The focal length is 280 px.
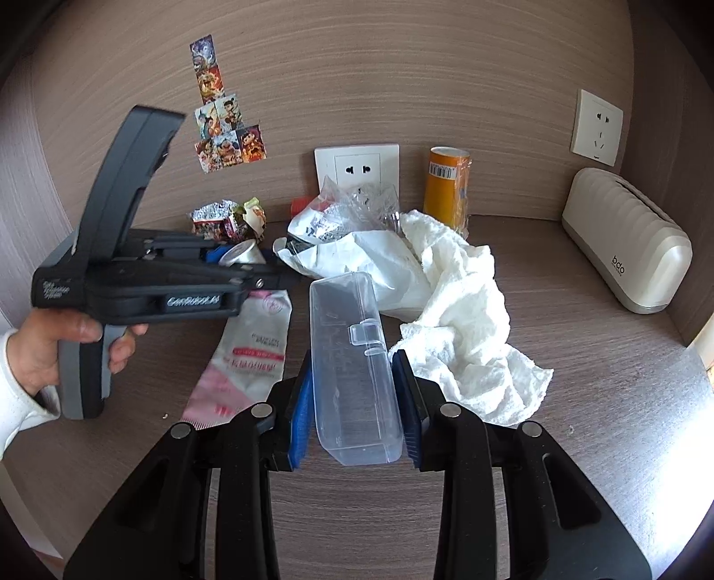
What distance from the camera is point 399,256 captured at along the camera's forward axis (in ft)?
0.537

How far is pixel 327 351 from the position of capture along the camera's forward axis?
107 millimetres

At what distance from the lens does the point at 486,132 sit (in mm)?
227

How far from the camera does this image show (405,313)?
0.173m

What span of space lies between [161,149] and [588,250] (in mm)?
375

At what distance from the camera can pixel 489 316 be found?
14.9 centimetres

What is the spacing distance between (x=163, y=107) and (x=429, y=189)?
31.4cm

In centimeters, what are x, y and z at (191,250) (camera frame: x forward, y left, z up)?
(17.9, 12.5, 3.2)

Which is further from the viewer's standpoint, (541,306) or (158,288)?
(541,306)

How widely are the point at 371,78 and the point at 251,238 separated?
0.195m

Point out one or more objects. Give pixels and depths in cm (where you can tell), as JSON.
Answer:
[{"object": "bench", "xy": [603, 402]}, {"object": "pink-and-white sachet", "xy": [250, 353], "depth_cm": 17.1}, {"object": "upright orange tube", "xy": [446, 188], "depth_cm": 22.5}, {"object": "wadded paper towel", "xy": [464, 308], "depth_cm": 15.6}, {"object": "clear plastic case", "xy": [353, 362]}]

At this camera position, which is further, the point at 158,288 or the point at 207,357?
the point at 207,357

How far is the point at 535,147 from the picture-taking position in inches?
8.95

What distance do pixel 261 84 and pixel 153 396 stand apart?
0.294 metres

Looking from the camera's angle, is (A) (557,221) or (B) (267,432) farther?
(A) (557,221)

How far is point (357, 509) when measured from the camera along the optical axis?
0.351 feet

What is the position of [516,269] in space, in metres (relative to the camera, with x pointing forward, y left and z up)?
(0.227, -0.152, 0.023)

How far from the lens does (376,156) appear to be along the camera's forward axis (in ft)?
0.822
